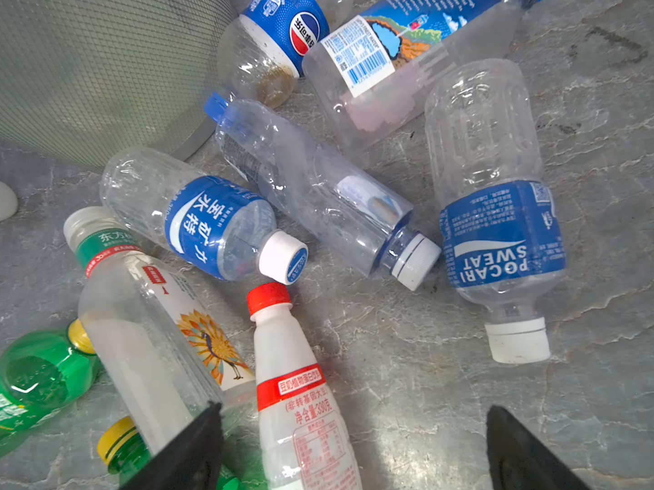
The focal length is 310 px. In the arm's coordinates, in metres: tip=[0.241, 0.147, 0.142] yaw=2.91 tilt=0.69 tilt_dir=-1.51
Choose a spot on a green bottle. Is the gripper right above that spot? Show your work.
Green bottle: at (45, 370)
Spot straight below the gripper: (393, 360)
Gap right in the picture: about -0.259 m
Gap up in the picture: about -0.007 m
Picture right, in the arm's axes = (cos(yaw), sin(yaw)) = (cos(2.91), sin(2.91)) = (-0.973, 0.230)
Picture up, in the arm's axes = (-sin(yaw), cos(yaw)) = (-0.230, -0.973)
Move = gap right * picture right + gap up * picture up = -0.259 * (-0.973, 0.230) + (-0.007) * (-0.230, -0.973) = (0.254, -0.053) m
Target = tip + move = (0.241, 0.147) + (0.254, -0.053) = (0.495, 0.094) m
Length of the move = sqrt(0.254^2 + (-0.053)^2) = 0.259 m
Lined up (within 0.02 m)? 0.259 >= 0.02, so no
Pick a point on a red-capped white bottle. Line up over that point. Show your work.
Red-capped white bottle: at (311, 465)
Spot straight below the gripper: (393, 360)
Gap right in the picture: about -0.042 m
Gap up in the picture: about -0.047 m
Picture right, in the arm's axes = (cos(yaw), sin(yaw)) = (cos(2.91), sin(2.91)) = (-0.973, 0.230)
Picture up, in the arm's axes = (-sin(yaw), cos(yaw)) = (-0.230, -0.973)
Move = gap right * picture right + gap up * picture up = -0.042 * (-0.973, 0.230) + (-0.047) * (-0.230, -0.973) = (0.052, 0.036) m
Target = tip + move = (0.241, 0.147) + (0.052, 0.036) = (0.293, 0.183) m
Length of the move = sqrt(0.052^2 + 0.036^2) = 0.063 m
Lined up before the move (within 0.02 m)? 0.063 >= 0.02, so no
